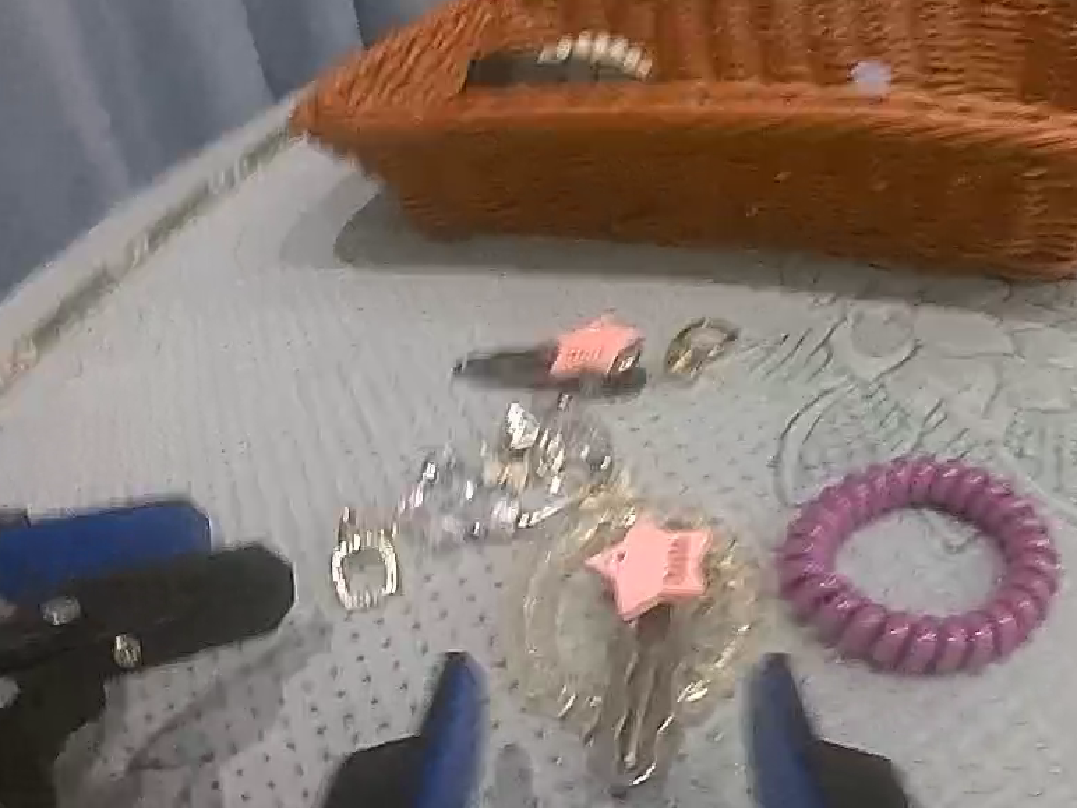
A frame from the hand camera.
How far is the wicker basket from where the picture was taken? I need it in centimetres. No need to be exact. 23 cm
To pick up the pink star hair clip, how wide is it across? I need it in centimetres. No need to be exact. 2 cm
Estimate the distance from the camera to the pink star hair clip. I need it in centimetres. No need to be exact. 16 cm
